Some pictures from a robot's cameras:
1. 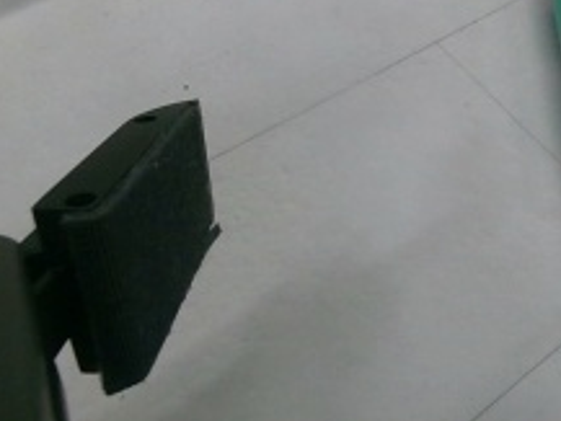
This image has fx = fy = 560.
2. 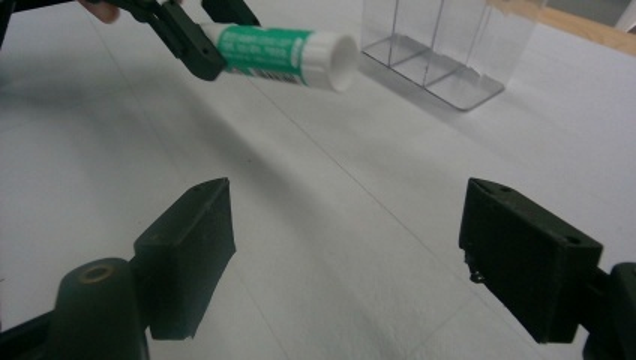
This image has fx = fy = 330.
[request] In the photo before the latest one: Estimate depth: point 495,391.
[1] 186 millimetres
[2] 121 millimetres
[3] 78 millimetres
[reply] 2
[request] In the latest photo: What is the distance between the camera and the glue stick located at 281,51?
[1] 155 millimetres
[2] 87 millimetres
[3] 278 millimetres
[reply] 1
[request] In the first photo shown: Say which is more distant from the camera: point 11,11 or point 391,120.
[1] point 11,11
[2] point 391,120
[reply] 1
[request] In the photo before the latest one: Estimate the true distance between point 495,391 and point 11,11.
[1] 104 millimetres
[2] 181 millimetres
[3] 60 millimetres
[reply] 2
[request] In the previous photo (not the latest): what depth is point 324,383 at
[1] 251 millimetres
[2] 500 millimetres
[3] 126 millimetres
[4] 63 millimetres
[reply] 3
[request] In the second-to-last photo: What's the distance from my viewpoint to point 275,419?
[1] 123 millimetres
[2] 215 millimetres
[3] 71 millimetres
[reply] 1
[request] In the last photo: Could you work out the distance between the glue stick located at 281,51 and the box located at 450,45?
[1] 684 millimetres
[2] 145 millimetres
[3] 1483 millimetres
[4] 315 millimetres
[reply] 2
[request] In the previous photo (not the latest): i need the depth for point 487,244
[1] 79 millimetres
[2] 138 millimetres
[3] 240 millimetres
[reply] 2
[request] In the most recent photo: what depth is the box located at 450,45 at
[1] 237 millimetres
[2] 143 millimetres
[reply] 1
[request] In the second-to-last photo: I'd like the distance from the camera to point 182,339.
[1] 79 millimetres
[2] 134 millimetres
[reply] 2
